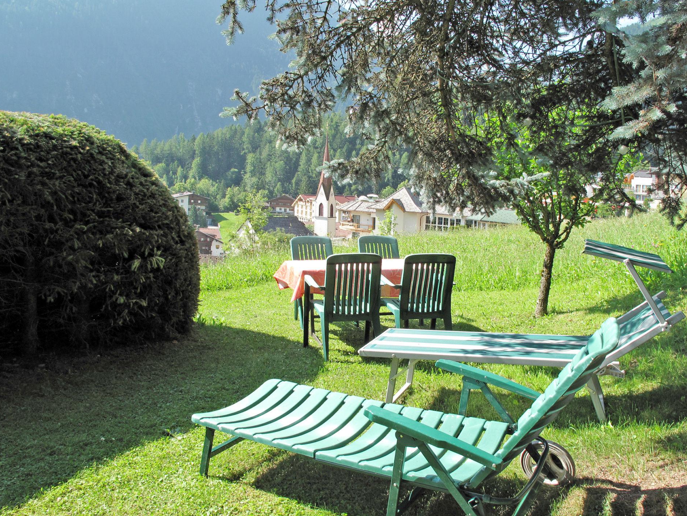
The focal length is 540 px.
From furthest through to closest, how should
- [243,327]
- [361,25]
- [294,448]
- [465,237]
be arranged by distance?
[465,237]
[243,327]
[361,25]
[294,448]

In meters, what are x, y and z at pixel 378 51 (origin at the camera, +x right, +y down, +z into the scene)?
(0.38, -2.27, 6.02)

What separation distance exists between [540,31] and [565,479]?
448cm

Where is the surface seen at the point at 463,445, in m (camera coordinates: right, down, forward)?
(0.49, 0.77, 2.21)

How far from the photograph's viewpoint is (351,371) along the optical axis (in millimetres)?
5251

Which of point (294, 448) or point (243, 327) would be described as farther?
point (243, 327)

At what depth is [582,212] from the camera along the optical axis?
698cm

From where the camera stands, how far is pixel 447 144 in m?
5.23

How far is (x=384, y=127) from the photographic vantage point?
6.02 meters

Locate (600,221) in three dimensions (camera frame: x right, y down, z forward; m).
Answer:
(8.42, -1.20, 17.76)

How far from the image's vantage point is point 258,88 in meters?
5.65

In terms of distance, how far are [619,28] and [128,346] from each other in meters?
5.04

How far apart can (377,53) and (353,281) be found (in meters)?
2.53

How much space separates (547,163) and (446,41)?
4.85 ft

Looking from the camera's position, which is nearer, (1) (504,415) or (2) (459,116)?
(1) (504,415)

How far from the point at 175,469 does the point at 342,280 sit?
109 inches

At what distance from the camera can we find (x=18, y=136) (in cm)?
446

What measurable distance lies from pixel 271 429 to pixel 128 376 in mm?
2539

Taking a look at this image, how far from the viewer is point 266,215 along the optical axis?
57.3 meters

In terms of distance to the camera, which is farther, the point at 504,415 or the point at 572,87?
the point at 572,87

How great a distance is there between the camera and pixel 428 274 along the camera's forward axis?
5850 mm

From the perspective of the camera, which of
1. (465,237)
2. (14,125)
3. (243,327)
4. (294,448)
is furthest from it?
(465,237)

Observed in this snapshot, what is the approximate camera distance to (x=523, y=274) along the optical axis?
9983mm
